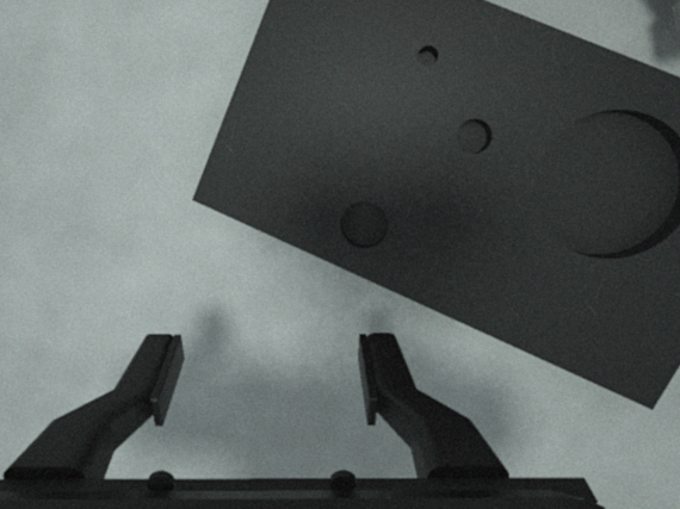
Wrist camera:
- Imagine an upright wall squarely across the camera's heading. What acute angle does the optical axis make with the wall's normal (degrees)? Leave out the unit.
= 78
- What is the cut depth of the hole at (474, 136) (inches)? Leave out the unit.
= 0.4
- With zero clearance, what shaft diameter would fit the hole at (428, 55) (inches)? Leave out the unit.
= 0.3
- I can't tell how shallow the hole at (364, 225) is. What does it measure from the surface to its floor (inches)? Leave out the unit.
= 0.3
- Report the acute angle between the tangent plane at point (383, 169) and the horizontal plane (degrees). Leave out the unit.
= 0
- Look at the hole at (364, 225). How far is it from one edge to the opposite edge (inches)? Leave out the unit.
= 0.7
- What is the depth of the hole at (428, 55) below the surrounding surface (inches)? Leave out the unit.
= 0.4
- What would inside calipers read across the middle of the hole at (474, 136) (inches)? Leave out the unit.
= 0.5
